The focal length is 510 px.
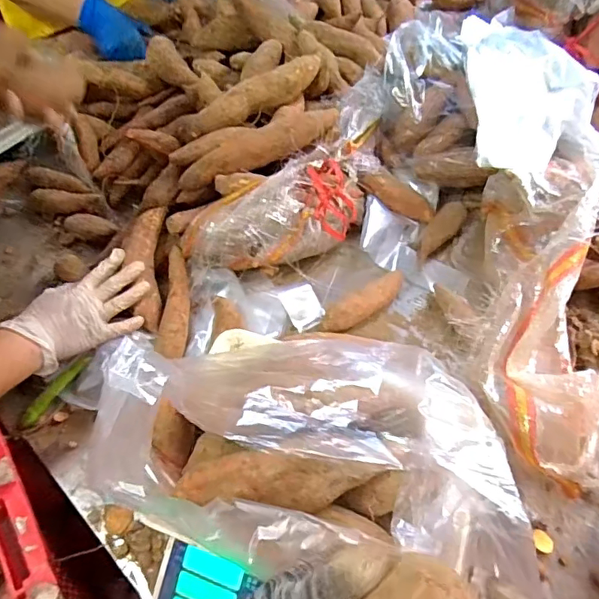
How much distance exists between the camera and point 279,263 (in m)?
0.696

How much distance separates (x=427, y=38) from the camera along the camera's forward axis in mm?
769

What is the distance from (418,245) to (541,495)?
364 millimetres

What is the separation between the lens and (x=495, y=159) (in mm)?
642

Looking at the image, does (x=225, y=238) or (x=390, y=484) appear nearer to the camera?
(x=390, y=484)

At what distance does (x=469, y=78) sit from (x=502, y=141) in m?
0.140

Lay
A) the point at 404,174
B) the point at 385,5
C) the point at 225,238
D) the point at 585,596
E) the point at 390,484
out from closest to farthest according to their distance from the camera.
the point at 390,484 → the point at 585,596 → the point at 225,238 → the point at 404,174 → the point at 385,5

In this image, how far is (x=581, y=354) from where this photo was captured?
0.637 metres

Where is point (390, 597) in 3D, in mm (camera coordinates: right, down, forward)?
(46, 151, 257)

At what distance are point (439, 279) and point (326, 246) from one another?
0.169 meters

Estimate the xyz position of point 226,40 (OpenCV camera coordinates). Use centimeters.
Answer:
(-13.6, -48.6, 95.0)

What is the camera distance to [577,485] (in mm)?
520

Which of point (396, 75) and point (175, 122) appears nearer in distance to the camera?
point (396, 75)

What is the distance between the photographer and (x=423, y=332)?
2.225 feet

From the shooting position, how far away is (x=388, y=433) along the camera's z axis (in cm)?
39.4

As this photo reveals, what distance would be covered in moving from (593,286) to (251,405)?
0.519 metres

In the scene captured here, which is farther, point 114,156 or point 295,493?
point 114,156

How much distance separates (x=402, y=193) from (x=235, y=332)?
0.374 meters

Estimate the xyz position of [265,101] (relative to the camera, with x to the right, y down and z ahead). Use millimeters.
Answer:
(-51, -294, 755)

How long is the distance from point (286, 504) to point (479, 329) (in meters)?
0.323

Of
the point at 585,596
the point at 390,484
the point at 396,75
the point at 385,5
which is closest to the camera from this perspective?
the point at 390,484

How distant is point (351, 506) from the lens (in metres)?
0.432

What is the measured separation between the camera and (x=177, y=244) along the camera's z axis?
707mm
